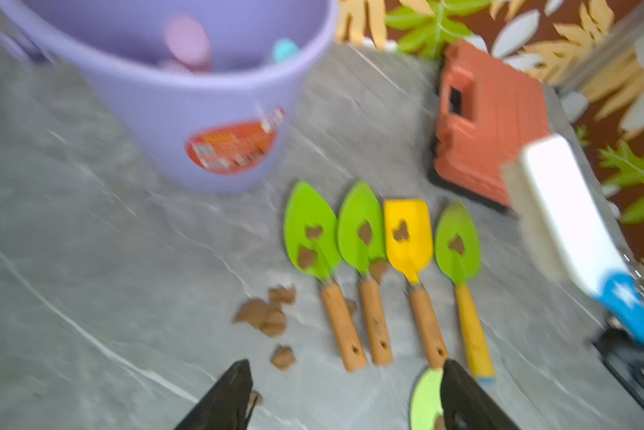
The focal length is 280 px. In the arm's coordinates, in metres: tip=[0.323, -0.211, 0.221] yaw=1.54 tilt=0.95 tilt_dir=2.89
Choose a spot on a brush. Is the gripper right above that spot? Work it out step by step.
Brush: at (565, 234)
Going straight down, the gripper lands at: (283, 369)
Error right in the picture ≈ 0.134 m
Error up in the picture ≈ 0.067 m
Picture right, in the arm's axes = (cos(yaw), sin(yaw)) = (cos(1.54), sin(1.54)) = (0.031, 1.000)
Picture up, in the arm's axes = (-sin(yaw), cos(yaw)) = (-1.000, 0.031)
Move = error right × picture right + error up × picture up = 0.134 × (0.031, 1.000) + 0.067 × (-1.000, 0.031) = (-0.063, 0.136) m
Goal = tip + move = (0.323, -0.211) + (-0.063, 0.136) = (0.260, -0.075) m
Length of the move = √((-0.063)² + 0.136²) = 0.150 m
Lined up (within 0.02 m)? 0.150 ≥ 0.02, so no
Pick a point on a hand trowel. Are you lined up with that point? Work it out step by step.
Hand trowel: at (360, 221)
Going straight down, the gripper lands at: (283, 369)
Error right in the picture ≈ 0.082 m
Error up in the picture ≈ 0.158 m
Picture right, in the arm's axes = (cos(yaw), sin(yaw)) = (cos(1.54), sin(1.54)) = (0.031, 1.000)
Picture up, in the arm's axes = (-sin(yaw), cos(yaw)) = (-1.000, 0.031)
Move = error right × picture right + error up × picture up = 0.082 × (0.031, 1.000) + 0.158 × (-1.000, 0.031) = (-0.155, 0.087) m
Goal = tip + move = (0.323, -0.211) + (-0.155, 0.087) = (0.168, -0.124) m
Length of the move = √((-0.155)² + 0.087²) = 0.178 m
Lined up (within 0.02 m)? 0.178 ≥ 0.02, so no
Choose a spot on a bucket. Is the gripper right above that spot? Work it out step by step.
Bucket: at (208, 123)
Going straight down, the gripper lands at: (283, 369)
Error right in the picture ≈ -0.080 m
Error up in the picture ≈ 0.148 m
Picture right, in the arm's axes = (cos(yaw), sin(yaw)) = (cos(1.54), sin(1.54)) = (0.031, 1.000)
Picture up, in the arm's axes = (-sin(yaw), cos(yaw)) = (-1.000, 0.031)
Move = error right × picture right + error up × picture up = -0.080 × (0.031, 1.000) + 0.148 × (-1.000, 0.031) = (-0.150, -0.075) m
Goal = tip + move = (0.323, -0.211) + (-0.150, -0.075) = (0.173, -0.286) m
Length of the move = √((-0.150)² + (-0.075)²) = 0.168 m
Lined up (within 0.02 m)? 0.168 ≥ 0.02, so no
